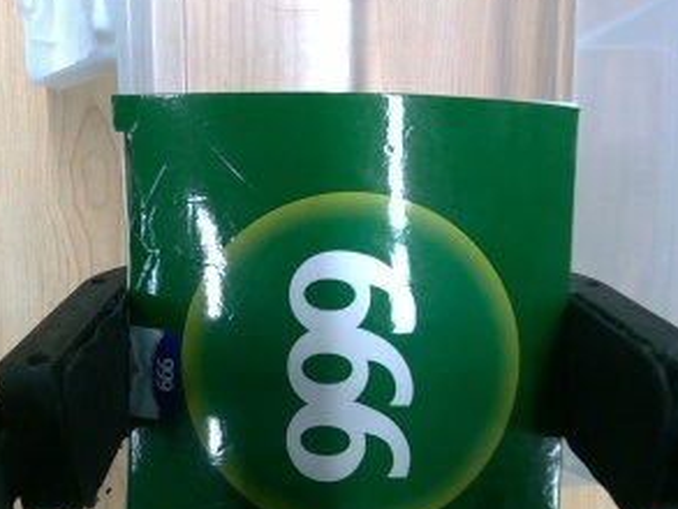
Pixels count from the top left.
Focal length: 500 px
### Which is farther away in this picture, pixel (102, 144) or the yellow-rimmed circle seen at (345, 320)?
pixel (102, 144)

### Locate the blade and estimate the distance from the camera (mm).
not in the image

### Compared with pixel (258, 204), is pixel (5, 216) farther from the camera?
yes

### Looking at this photo, what's the depth of pixel (281, 45) (mm)? Leave out the unit.
226

